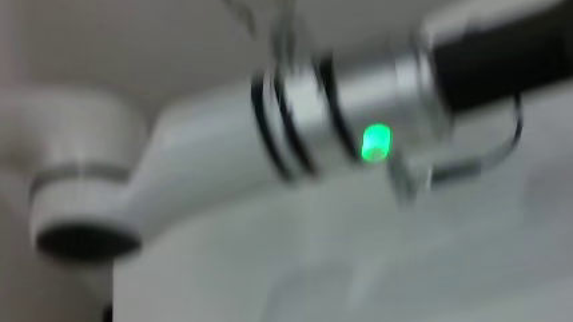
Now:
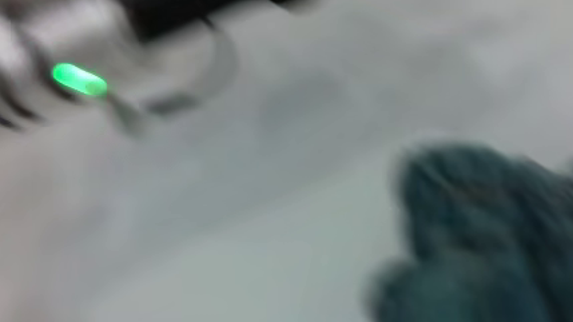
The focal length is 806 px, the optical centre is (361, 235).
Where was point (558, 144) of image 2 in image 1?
out of view
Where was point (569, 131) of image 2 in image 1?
out of view
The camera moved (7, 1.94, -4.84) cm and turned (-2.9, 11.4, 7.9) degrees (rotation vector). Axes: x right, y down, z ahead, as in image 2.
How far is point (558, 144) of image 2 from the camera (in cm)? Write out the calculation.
Same point in image 1: out of view, so can't triangulate
Estimated depth ≈ 41.5 cm
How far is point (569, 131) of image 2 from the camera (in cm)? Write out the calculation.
Same point in image 1: out of view, so can't triangulate
Estimated depth ≈ 41.8 cm
